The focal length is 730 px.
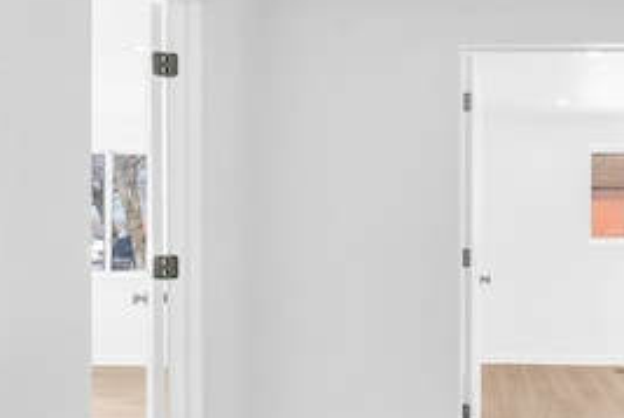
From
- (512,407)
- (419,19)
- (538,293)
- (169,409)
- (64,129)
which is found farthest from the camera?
(538,293)

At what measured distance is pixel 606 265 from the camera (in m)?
6.47

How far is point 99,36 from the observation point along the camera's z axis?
536 centimetres

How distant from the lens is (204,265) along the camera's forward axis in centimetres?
288

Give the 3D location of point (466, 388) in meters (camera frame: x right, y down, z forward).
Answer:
(0.75, 0.88, 3.44)

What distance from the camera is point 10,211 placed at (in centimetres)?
180

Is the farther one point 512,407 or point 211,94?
point 512,407

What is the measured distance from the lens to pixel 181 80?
2.88 m

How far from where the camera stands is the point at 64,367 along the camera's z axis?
198 cm

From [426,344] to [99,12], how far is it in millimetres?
2869

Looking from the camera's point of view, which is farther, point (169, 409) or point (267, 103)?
point (267, 103)

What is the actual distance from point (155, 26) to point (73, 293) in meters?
1.25

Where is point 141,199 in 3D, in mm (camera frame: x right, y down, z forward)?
(-1468, -71, 7144)

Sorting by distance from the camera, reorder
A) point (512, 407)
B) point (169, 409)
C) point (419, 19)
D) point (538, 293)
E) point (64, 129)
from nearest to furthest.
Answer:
1. point (64, 129)
2. point (169, 409)
3. point (419, 19)
4. point (512, 407)
5. point (538, 293)

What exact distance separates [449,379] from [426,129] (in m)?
1.18

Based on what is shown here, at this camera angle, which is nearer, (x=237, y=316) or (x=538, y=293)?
(x=237, y=316)

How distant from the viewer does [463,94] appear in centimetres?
342

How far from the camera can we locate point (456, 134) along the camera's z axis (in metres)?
3.39

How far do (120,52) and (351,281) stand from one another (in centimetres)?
319

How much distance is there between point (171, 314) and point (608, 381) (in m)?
4.26

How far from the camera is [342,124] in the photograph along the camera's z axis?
11.5ft

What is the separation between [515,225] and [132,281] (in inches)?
140

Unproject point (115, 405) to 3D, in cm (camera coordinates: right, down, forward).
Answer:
(-134, 141, 559)
